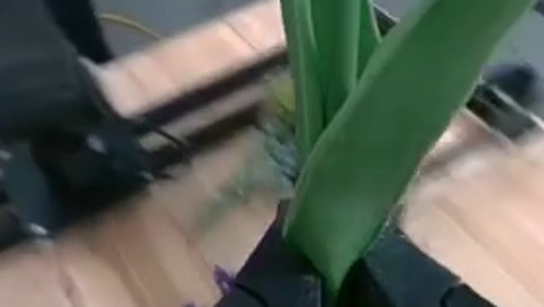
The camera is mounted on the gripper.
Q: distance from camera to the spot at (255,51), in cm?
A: 71.3 centimetres
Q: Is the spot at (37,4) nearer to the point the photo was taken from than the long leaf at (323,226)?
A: nope
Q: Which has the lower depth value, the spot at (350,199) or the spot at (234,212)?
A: the spot at (350,199)
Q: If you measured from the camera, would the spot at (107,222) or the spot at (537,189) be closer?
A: the spot at (537,189)
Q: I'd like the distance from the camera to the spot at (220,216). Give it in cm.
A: 56.4 centimetres
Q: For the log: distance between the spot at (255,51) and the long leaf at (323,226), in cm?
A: 63.3 centimetres
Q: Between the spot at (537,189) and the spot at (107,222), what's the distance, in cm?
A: 36.6 centimetres
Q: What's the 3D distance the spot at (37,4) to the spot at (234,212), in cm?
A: 24.0 centimetres
